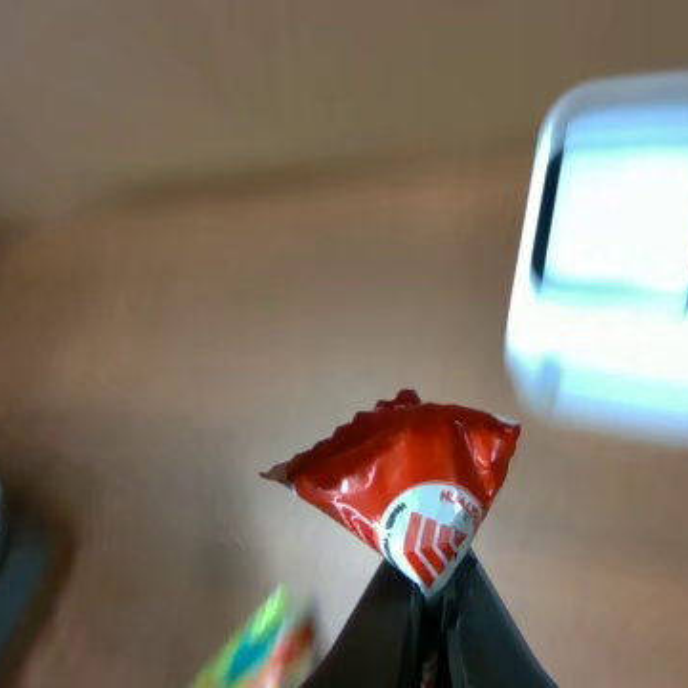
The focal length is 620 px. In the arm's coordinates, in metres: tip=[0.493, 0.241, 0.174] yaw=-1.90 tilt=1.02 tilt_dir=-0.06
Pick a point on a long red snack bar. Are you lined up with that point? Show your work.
Long red snack bar: pixel (402, 476)
Where the gripper would land if lowered vertically: (430, 569)
Error right in the picture ≈ 0.005 m (measured in the arm's xy plane; from this camera angle, the point appears left of the landing spot)
Error up in the picture ≈ 0.007 m
Picture right, in the arm's axes = (cos(yaw), sin(yaw)) = (cos(-1.90), sin(-1.90)) = (-0.323, -0.946)
Picture up, in the arm's axes = (-sin(yaw), cos(yaw)) = (0.946, -0.323)
Move = error right × picture right + error up × picture up = 0.005 × (-0.323, -0.946) + 0.007 × (0.946, -0.323) = (0.005, -0.007) m
Goal = tip + move = (0.493, 0.241) + (0.005, -0.007) = (0.498, 0.234) m
Distance to move = √(0.005² + (-0.007)²) = 0.009 m
Lined up (within 0.02 m)? 0.009 < 0.02, so yes
